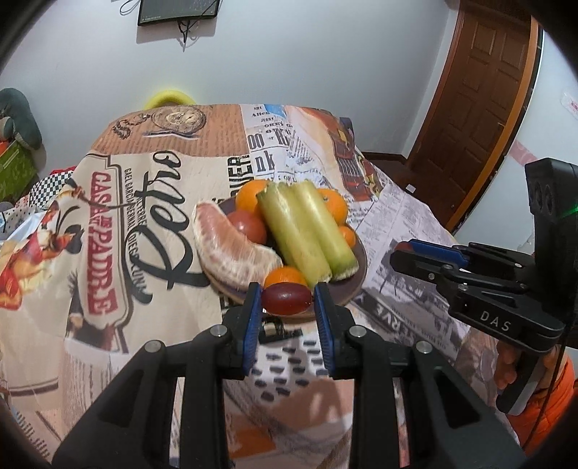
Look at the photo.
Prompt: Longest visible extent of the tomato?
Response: About 4.4 centimetres, I think.

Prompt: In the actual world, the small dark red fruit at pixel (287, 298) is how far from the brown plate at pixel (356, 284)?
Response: Looks like 12.9 centimetres.

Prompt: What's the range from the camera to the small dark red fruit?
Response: About 11.1 centimetres.

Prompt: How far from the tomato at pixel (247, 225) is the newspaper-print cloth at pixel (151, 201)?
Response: It's about 15.7 centimetres.

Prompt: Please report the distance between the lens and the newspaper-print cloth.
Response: I'd estimate 25.7 centimetres.

